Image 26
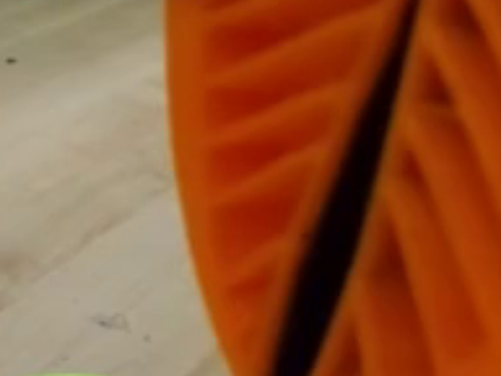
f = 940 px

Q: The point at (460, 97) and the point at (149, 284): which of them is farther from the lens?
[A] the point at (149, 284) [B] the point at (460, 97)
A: A
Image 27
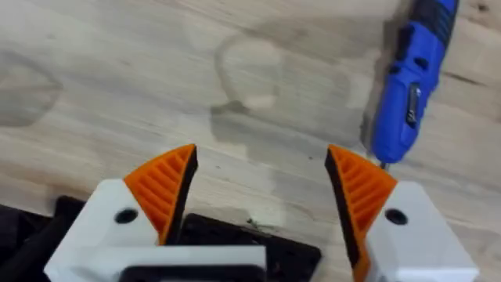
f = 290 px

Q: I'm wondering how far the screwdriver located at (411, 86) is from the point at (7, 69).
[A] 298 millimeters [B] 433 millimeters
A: B
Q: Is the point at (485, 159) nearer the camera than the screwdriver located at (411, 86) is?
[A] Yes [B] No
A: B
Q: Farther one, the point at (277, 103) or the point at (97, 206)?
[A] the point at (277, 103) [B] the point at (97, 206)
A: A
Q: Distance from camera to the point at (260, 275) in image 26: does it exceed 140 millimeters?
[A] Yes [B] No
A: B
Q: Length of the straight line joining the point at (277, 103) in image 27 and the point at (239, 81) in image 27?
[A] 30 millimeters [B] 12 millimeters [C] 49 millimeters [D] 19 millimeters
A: C
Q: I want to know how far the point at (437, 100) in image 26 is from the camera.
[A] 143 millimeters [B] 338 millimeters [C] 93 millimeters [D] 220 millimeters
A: C
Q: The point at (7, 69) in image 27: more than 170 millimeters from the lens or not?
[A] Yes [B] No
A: A
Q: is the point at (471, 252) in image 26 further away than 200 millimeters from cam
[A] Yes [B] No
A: B
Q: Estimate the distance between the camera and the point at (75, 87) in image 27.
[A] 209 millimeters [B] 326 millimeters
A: B
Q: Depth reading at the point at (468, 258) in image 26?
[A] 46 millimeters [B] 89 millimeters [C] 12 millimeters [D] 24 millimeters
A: B
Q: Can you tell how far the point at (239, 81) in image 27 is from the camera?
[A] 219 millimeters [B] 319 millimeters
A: B
